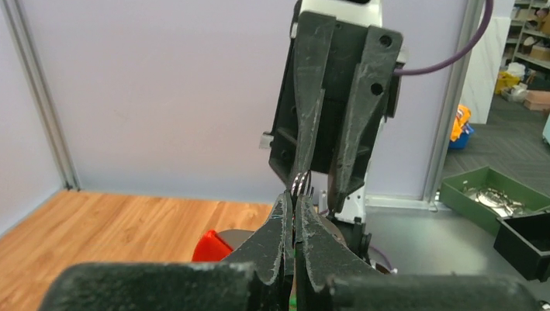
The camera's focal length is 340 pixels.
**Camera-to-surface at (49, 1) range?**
80.2 cm

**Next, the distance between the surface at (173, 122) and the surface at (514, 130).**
397.0 cm

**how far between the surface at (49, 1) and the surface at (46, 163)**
40.8 cm

